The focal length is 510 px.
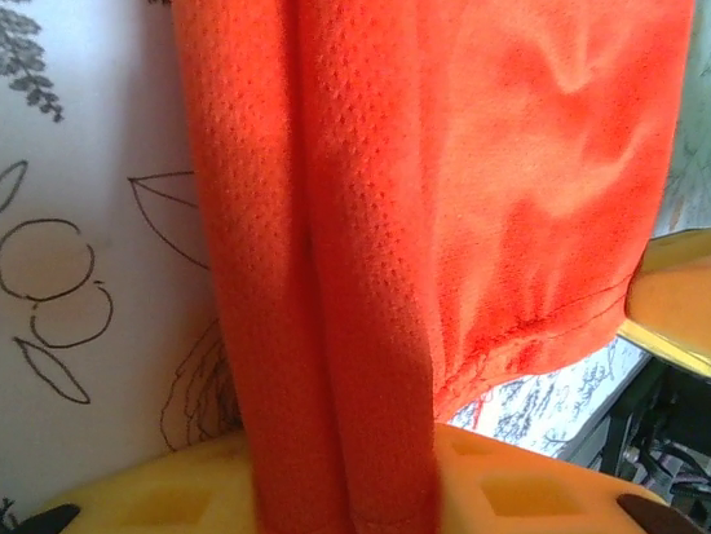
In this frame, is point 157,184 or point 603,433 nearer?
point 157,184

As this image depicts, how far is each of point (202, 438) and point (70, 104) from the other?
54mm

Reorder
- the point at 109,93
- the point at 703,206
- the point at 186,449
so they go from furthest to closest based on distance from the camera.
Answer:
1. the point at 703,206
2. the point at 186,449
3. the point at 109,93

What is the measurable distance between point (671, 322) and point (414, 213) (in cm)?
12.6

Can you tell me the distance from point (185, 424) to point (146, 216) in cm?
3.4

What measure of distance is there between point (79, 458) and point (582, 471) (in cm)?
7.0

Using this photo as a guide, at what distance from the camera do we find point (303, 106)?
60 millimetres

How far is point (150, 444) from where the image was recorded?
75 millimetres

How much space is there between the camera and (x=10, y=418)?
59 mm

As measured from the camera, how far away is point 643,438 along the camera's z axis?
353mm

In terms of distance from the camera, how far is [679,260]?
187 mm

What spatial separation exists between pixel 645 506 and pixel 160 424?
0.220 ft

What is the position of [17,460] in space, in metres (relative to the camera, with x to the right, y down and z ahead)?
(-0.043, 0.024, 0.061)

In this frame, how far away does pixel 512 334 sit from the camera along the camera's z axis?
12.4 centimetres

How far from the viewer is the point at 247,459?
0.076 m

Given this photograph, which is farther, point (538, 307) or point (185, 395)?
point (538, 307)

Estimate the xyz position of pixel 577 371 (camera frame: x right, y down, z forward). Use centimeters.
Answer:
(9.9, 4.7, 22.8)

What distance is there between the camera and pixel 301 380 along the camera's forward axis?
69 millimetres

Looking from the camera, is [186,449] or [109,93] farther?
[186,449]

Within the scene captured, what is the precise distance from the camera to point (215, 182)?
2.34 inches

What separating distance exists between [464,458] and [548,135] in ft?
0.272

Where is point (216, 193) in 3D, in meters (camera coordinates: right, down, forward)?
(-0.017, -0.009, 0.060)

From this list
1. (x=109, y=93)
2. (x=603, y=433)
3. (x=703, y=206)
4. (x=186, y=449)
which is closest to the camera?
(x=109, y=93)
